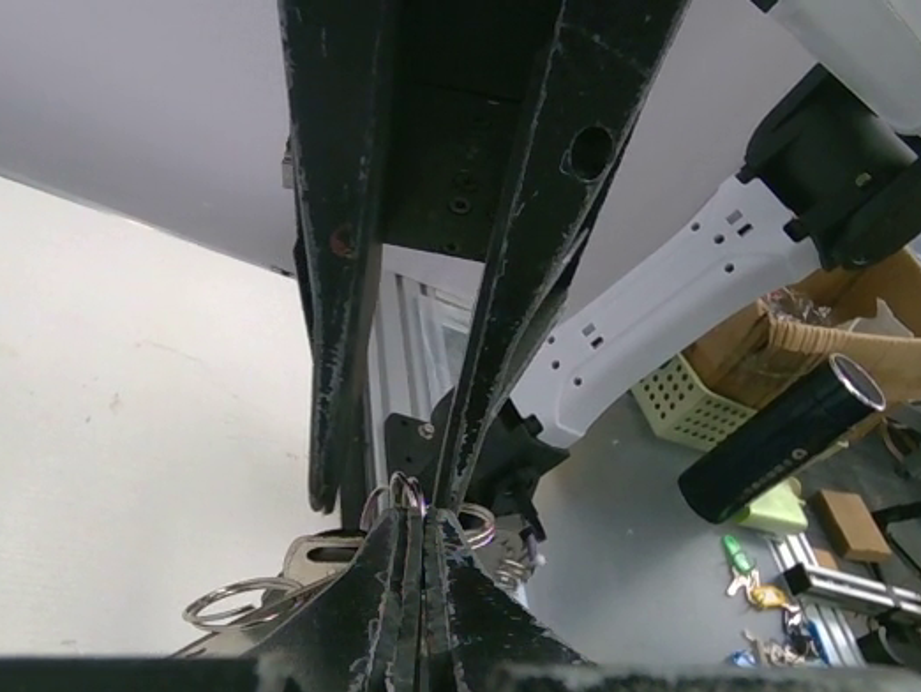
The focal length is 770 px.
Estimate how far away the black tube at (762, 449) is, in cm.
75.2
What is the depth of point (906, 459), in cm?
381.1
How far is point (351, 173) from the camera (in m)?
0.14
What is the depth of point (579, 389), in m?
0.50
